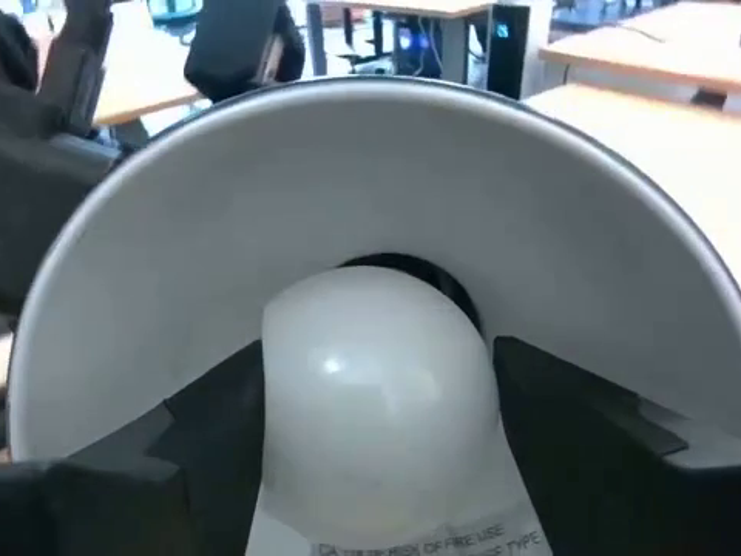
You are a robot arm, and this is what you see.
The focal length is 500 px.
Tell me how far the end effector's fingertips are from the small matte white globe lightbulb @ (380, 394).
21 mm.
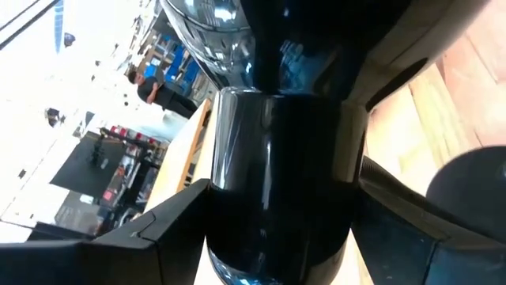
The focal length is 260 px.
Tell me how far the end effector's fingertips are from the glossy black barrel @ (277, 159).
37 mm.
